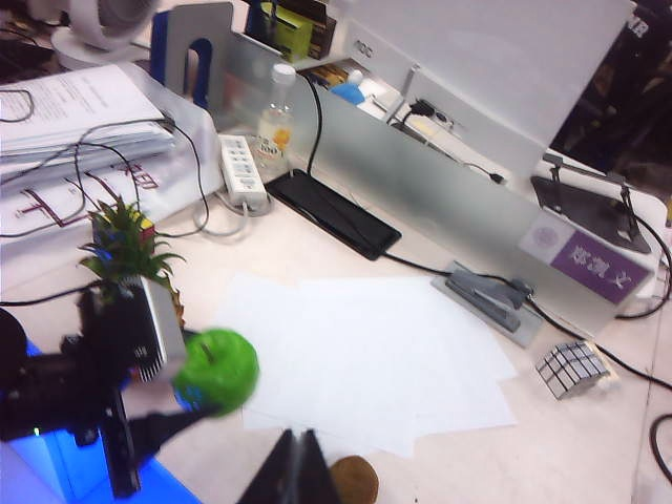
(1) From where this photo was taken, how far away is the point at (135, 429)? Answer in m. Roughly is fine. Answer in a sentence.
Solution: The estimated depth of the point at (135, 429) from the camera is 0.34 meters.
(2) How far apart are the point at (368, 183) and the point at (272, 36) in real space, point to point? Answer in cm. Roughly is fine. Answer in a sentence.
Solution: Between the point at (368, 183) and the point at (272, 36), the distance is 46 centimeters.
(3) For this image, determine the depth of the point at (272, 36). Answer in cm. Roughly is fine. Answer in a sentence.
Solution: The point at (272, 36) has a depth from the camera of 113 centimeters.
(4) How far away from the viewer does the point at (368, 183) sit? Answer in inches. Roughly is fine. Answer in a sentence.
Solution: Relative to the camera, the point at (368, 183) sits at a depth of 37 inches.
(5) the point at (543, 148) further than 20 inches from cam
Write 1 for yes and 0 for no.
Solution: 1
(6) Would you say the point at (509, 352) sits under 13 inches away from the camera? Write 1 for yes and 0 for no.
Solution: 0
